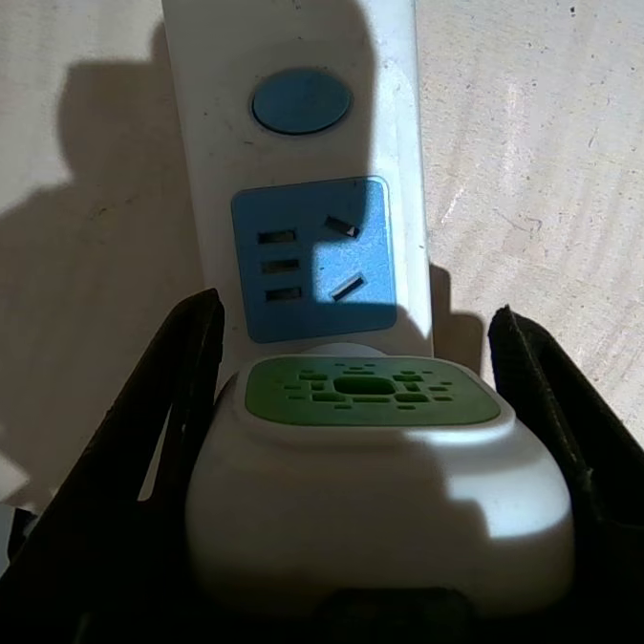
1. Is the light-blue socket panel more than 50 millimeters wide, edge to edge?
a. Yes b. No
b
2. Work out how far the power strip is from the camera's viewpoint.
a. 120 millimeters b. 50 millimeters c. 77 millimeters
a
